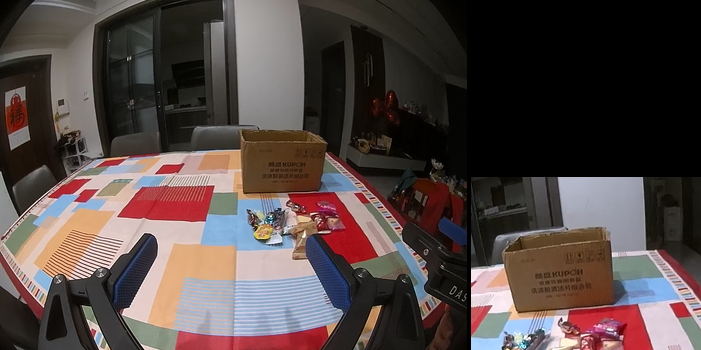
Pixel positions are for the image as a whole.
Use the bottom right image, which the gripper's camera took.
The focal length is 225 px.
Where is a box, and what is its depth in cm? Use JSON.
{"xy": [560, 271], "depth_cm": 47.3}
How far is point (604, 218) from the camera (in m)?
1.539
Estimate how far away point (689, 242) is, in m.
3.255
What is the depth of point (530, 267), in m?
0.466
